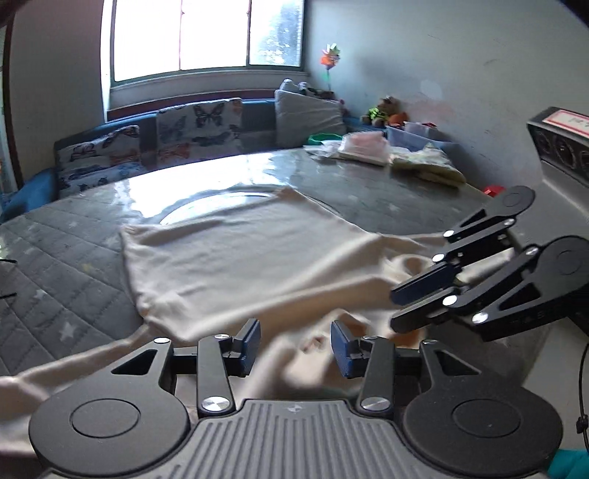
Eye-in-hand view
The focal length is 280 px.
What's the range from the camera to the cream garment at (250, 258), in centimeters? 30.2
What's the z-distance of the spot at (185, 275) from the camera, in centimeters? 27.0
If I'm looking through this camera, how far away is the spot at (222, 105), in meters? 1.611
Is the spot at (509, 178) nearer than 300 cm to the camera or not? Yep
